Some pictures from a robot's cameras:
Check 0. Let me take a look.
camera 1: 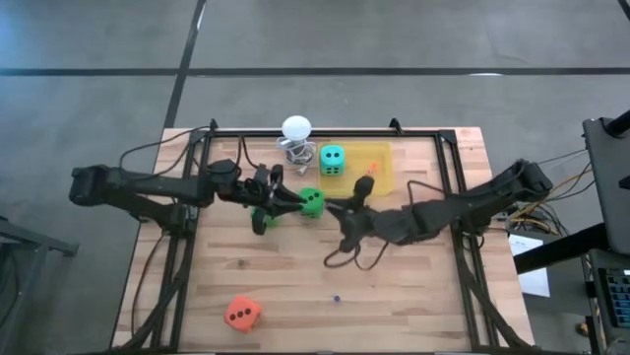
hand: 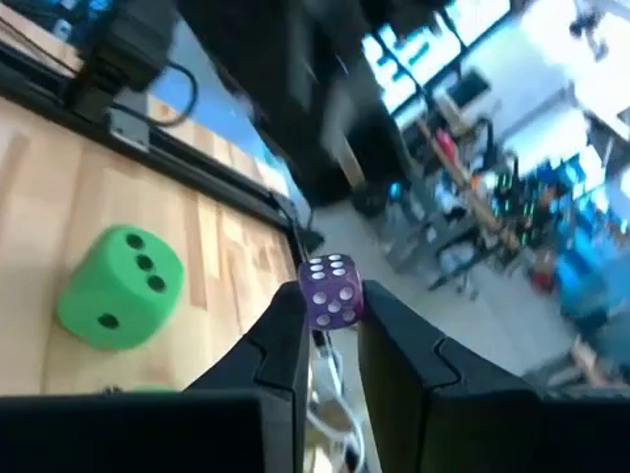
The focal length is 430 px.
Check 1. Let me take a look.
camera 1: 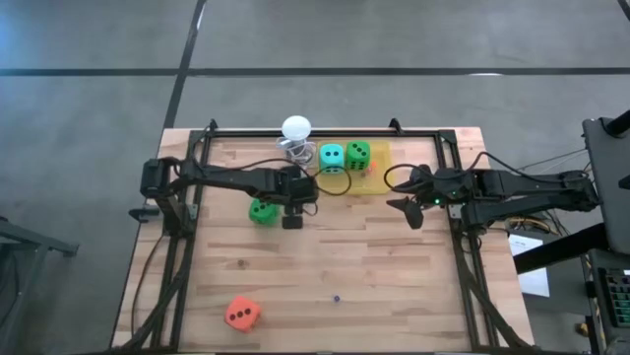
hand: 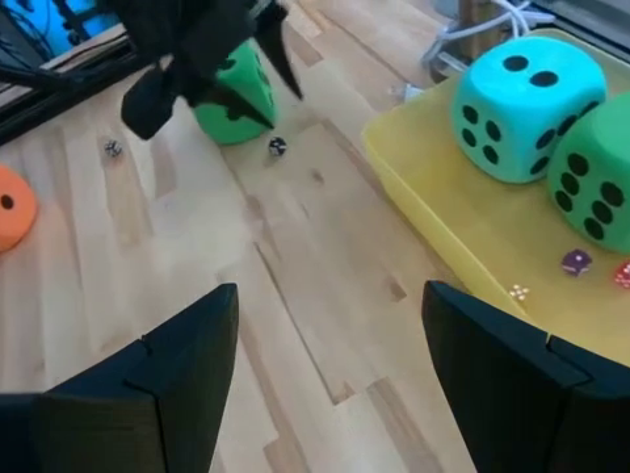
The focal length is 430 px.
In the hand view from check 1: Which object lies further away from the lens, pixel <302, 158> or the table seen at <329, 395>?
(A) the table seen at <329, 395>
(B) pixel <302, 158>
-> B
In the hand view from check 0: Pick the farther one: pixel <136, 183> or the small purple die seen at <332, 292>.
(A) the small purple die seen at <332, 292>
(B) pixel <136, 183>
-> B
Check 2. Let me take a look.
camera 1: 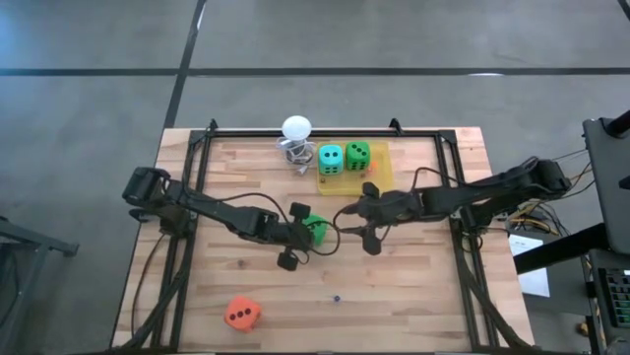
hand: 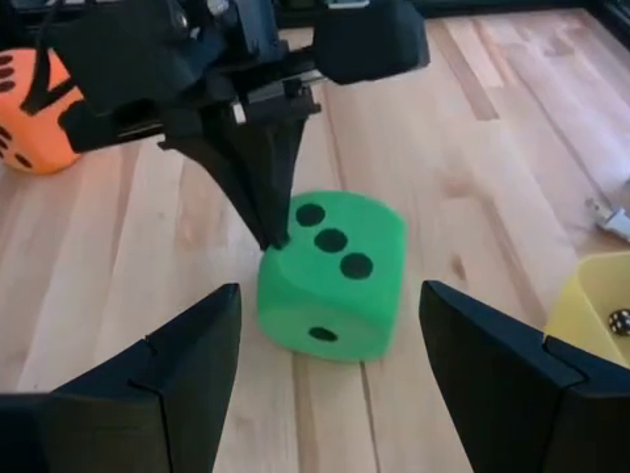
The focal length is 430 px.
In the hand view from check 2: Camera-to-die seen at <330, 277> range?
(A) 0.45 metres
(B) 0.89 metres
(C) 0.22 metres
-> C
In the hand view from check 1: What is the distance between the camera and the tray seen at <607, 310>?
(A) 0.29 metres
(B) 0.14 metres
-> A
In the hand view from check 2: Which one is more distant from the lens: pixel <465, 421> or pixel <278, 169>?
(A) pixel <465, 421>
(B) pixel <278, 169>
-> B
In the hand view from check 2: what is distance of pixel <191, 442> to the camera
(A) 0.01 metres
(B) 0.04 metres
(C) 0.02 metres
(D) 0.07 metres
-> D
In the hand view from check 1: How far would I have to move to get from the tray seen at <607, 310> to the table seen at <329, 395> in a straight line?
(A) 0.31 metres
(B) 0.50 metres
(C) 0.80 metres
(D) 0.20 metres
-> D
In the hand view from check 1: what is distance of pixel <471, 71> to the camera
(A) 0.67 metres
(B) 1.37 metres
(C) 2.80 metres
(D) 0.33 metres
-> D
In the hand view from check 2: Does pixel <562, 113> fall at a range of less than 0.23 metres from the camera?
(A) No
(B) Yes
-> A
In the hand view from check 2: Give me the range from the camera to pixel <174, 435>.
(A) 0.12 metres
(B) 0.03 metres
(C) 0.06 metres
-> C
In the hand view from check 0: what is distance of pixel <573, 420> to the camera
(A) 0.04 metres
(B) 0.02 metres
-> A
